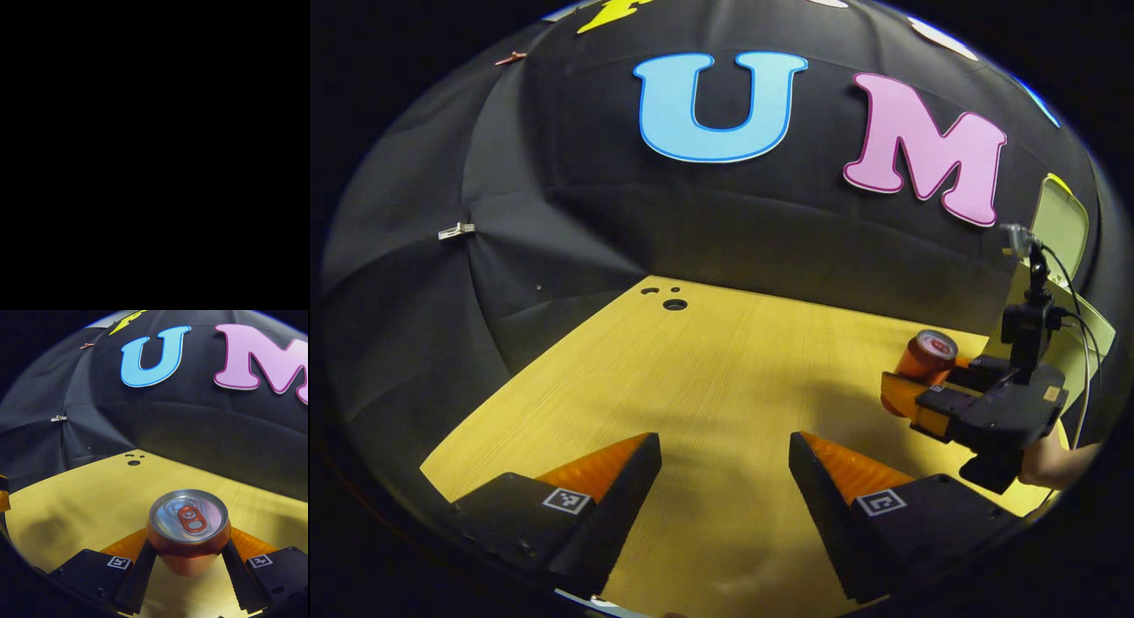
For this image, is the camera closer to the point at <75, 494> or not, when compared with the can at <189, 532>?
Nope
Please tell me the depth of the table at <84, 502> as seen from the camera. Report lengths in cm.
About 33.3 centimeters
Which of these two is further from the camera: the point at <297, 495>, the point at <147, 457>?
The point at <147, 457>
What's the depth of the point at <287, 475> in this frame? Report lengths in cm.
About 25.2 centimeters
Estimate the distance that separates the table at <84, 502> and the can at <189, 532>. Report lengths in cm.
About 34.9 centimeters
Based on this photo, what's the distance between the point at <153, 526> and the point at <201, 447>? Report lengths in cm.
About 40.6 centimeters
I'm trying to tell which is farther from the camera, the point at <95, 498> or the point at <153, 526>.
The point at <95, 498>
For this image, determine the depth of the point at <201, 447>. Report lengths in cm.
About 43.7 centimeters
